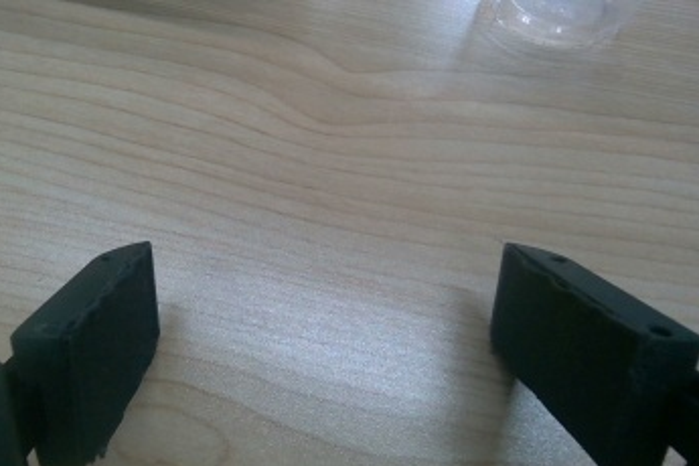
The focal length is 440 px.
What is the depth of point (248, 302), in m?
0.107
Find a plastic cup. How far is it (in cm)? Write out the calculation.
Pixel: (558, 23)
Edges: (501, 24), (623, 24)
Apparent size = 623 - 501 = 122 px
Real size ~ 4.2 cm
Distance = focal length * real size / apparent size = 440 * 4.2 / 122 = 15.1 cm
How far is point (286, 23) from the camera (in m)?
0.158
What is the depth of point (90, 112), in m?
0.138
